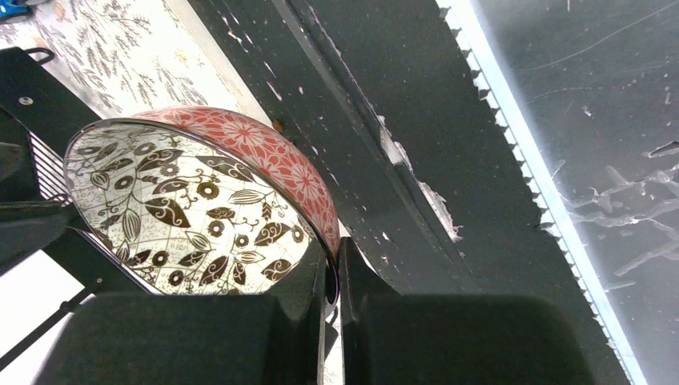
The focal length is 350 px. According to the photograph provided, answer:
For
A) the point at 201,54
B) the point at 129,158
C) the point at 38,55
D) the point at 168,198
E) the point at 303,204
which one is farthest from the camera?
the point at 38,55

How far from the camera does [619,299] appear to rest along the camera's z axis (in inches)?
7.96

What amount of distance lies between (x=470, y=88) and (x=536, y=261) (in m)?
0.117

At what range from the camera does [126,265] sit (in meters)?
0.165

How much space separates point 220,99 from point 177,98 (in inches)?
1.88

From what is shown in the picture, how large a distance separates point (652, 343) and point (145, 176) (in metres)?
0.302

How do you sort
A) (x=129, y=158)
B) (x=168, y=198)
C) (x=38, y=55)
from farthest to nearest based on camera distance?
(x=38, y=55) > (x=168, y=198) > (x=129, y=158)

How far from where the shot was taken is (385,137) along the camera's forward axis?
0.695 ft

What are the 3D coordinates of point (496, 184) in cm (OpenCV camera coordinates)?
(8.8, -0.6, 19.5)

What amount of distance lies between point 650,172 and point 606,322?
110 millimetres

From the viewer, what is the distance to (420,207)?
0.230 meters

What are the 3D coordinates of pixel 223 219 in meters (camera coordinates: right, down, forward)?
(-0.063, 0.012, 0.185)

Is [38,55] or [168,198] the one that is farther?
[38,55]

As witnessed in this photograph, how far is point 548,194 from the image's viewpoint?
18.5 cm

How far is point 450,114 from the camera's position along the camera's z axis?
18.4 centimetres

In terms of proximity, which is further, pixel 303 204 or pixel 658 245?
pixel 658 245

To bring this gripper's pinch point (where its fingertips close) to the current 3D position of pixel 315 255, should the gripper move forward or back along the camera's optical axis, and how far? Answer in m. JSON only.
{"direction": "back", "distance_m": 0.034}

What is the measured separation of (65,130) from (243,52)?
0.185 m

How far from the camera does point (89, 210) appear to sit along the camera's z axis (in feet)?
0.477

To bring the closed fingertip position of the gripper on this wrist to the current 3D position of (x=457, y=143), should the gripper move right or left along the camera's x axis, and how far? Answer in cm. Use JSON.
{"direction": "right", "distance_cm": 6.7}

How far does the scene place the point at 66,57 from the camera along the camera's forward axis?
315 millimetres

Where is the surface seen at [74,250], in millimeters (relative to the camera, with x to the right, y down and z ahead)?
(-378, 77, 484)

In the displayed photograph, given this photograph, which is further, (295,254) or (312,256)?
(295,254)

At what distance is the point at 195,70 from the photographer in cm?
25.4

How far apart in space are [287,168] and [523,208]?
0.147 meters

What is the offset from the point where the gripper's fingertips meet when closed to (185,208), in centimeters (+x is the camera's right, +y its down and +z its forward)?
(-7.8, -1.3, 2.7)

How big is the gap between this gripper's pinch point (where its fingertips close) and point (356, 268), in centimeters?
4.8
